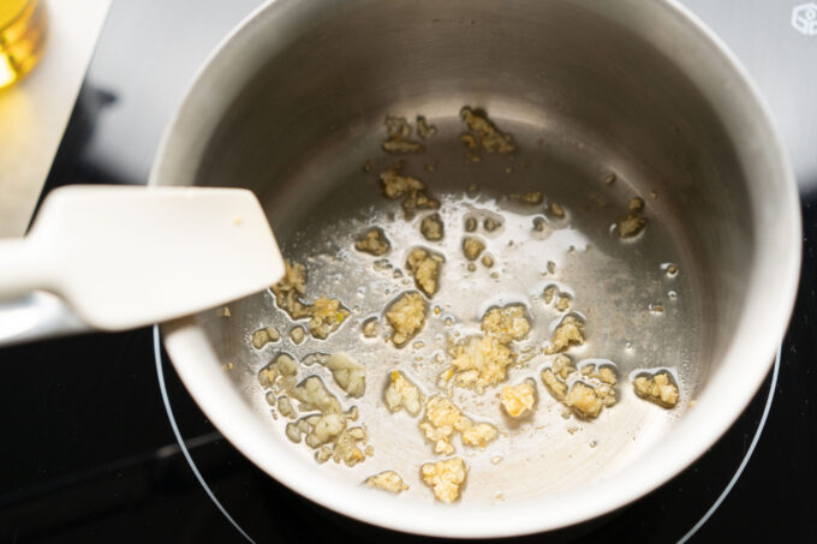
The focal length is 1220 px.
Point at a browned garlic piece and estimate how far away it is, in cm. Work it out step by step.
Location: (406, 317)
Edge pixels: (397, 346), (416, 293)
Size in the image = √((416 - 397)² + (346 - 293)²) = 56 px
True size ≈ 1.8 cm
Distance = focal length × true size / size in the image = 1220 × 1.8 / 56 = 39.2 cm
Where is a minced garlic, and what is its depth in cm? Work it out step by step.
Location: (451, 425)
Edge pixels: (423, 416), (493, 440)
Size in the image = √((493 - 423)² + (440 - 416)²) = 74 px
True size ≈ 2.3 cm
Distance = focal length × true size / size in the image = 1220 × 2.3 / 74 = 37.9 cm
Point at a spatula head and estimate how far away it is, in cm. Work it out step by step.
Location: (154, 250)
Edge pixels: (36, 250), (279, 250)
Size in the image = 279 - 36 = 243 px
True size ≈ 6.4 cm
Distance = focal length × true size / size in the image = 1220 × 6.4 / 243 = 32.1 cm
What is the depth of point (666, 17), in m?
0.350
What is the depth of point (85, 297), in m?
0.314
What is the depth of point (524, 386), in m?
0.380
